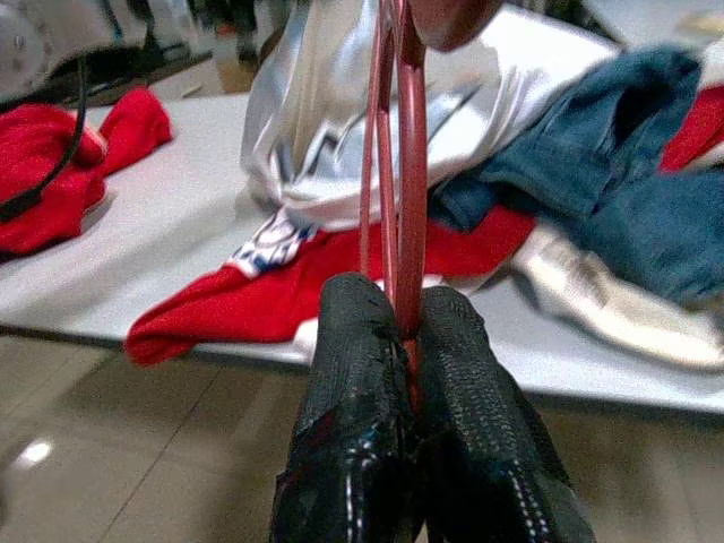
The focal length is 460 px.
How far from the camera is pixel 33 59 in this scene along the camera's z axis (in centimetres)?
25.4

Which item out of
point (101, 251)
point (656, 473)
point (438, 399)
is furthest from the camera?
point (656, 473)

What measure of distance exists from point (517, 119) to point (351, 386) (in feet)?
0.842

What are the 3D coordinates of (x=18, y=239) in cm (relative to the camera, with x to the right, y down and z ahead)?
(-33.6, -3.1, 44.6)

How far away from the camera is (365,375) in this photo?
0.062 metres

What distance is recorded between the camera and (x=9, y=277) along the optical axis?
43.0 centimetres

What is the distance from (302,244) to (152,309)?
0.116 meters

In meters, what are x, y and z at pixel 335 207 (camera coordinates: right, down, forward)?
(-0.018, -0.045, 0.327)

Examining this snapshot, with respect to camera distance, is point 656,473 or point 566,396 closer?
point 566,396

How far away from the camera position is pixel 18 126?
52.4 centimetres

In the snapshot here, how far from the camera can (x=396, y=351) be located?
0.228 feet

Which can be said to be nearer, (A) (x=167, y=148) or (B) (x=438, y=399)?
(B) (x=438, y=399)

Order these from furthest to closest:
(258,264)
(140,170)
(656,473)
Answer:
(656,473)
(140,170)
(258,264)

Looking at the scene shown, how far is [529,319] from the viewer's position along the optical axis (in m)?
0.283

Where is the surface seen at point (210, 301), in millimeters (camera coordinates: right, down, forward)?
(-104, 22, 317)

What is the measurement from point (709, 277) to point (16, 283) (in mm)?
533

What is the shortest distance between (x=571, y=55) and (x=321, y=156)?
187 mm

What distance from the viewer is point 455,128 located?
27.7cm

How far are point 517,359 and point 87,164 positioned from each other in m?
0.578

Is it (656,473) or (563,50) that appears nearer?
(563,50)

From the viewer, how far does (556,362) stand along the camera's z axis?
25.2cm

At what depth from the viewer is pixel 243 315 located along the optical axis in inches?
12.02

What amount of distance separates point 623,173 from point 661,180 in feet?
0.089
